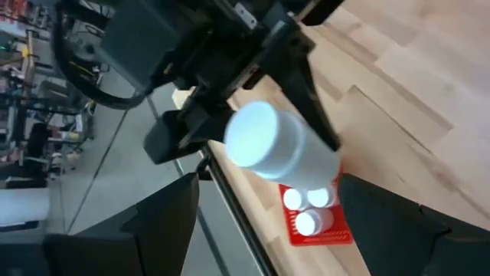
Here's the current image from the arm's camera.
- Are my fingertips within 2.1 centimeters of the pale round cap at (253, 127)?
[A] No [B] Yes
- A
